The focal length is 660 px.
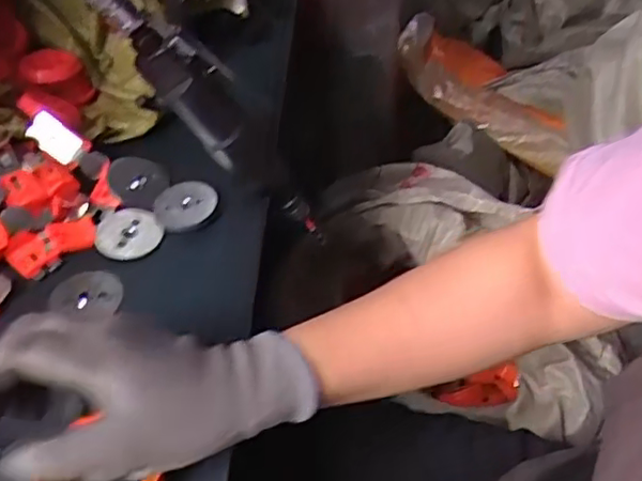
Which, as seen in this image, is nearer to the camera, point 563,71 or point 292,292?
point 292,292

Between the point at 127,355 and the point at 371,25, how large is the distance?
0.745 m

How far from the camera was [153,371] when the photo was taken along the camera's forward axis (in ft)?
1.043

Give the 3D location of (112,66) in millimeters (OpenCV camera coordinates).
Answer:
(-181, -151, 579)

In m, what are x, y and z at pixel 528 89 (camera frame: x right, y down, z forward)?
(0.366, -0.267, 1.167)

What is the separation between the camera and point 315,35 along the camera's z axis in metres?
0.867

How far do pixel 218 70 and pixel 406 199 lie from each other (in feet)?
1.160

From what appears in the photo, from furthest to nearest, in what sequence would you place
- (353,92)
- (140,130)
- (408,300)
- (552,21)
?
1. (552,21)
2. (353,92)
3. (140,130)
4. (408,300)

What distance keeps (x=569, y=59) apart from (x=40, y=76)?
926 millimetres

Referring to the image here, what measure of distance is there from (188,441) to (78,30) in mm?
394

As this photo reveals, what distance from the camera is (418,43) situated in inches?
50.51

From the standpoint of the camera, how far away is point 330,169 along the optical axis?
1239mm

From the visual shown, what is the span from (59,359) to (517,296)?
0.829 ft

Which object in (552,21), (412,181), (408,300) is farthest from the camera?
(552,21)

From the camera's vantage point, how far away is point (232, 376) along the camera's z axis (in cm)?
33.8

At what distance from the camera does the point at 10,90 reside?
526 millimetres

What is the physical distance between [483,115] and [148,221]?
870 mm

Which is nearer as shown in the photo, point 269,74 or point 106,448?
point 106,448

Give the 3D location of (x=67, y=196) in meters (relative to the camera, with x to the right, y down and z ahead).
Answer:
(-0.187, -0.033, 0.495)

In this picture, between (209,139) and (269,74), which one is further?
(269,74)

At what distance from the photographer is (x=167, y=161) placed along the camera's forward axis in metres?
0.523

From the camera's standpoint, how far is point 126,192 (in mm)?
506

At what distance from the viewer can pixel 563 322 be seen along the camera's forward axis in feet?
1.354
